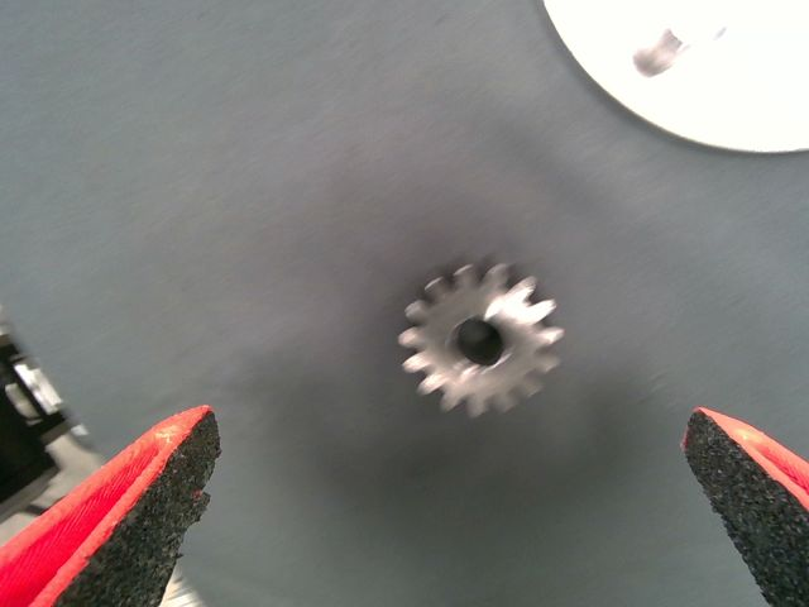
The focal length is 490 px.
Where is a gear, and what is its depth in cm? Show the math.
Pixel: (482, 340)
Edge pixels: (424, 372), (547, 299)
Apparent size = √((547 − 424)² + (372 − 299)²) = 143 px
Real size ≈ 3.8 cm
Distance = focal length × real size / apparent size = 490 × 3.8 / 143 = 13.0 cm
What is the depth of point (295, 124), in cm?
14.6
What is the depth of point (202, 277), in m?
0.161
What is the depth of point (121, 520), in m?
0.066
